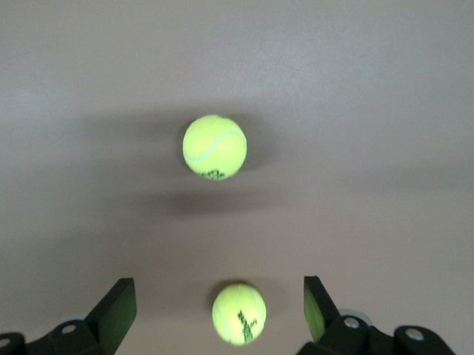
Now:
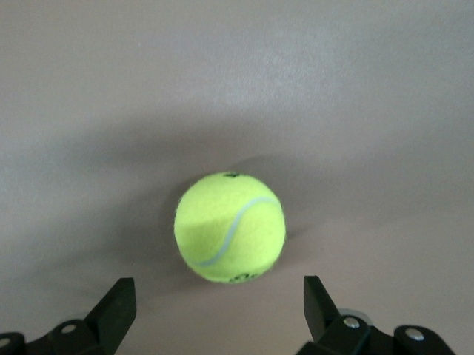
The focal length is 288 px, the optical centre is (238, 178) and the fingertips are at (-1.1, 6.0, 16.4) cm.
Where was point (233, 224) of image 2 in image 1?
[216, 141]
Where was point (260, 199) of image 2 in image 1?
[234, 132]
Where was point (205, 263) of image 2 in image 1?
[196, 159]
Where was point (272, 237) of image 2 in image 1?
[236, 154]
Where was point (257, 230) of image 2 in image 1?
[228, 147]
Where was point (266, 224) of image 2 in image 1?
[235, 145]
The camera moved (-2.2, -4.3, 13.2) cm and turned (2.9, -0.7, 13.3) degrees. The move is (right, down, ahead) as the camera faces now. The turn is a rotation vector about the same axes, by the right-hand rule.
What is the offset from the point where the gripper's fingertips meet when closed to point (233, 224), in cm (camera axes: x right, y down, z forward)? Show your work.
Match in image 1: (216, 141)
Lens distortion: small
Corrected for the turn = (216, 141) rotated by (-2.9, 0.7, -13.3) degrees = (213, 161)
Shift in y = 161 − 224 = -63 px
Pixels from centre = 161 − 178 = -17 px
Depth = (focal length × move down − pixels from centre × move ahead) / shift = (288 × (-4.3) − (-17) × 13.2) / (-63) = (-1238.4 − (-224.4)) / (-63) = -1014 / (-63) = 16.1 cm
Right of the camera = (x − centre x) × depth / focal length = (233 − 238) × 16.1 / 288 = -0.3 cm
Down from the camera = (y − centre y) × depth / focal length = (224 − 178) × 16.1 / 288 = 2.6 cm
From the fingertips = (right, down, depth) − fingertips = (-0.3, 2.6, 16.1) − (-1.1, 6.0, 16.4) = (0.8, -3.4, -0.3) cm
Between the fingers? no
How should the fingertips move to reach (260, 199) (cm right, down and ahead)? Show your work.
Match in image 1: (234, 132)
Lens distortion: small
Corrected for the turn = (234, 132) rotated by (-2.9, 0.7, -13.3) degrees = (229, 148)
Shift in y = 148 − 199 = -51 px
Pixels from centre = 148 − 178 = -30 px
Depth = (focal length × move down − pixels from centre × move ahead) / shift = (288 × (-4.3) − (-30) × 13.2) / (-51) = (-1238.4 − (-396)) / (-51) = -842.4 / (-51) = 16.5 cm
Right of the camera = (x − centre x) × depth / focal length = (260 − 238) × 16.5 / 288 = 1.3 cm
Down from the camera = (y − centre y) × depth / focal length = (199 − 178) × 16.5 / 288 = 1.2 cm
From the fingertips = (right, down, depth) − fingertips = (1.3, 1.2, 16.5) − (-1.1, 6.0, 16.4) = (2.4, -4.8, 0.1) cm
Between the fingers? no
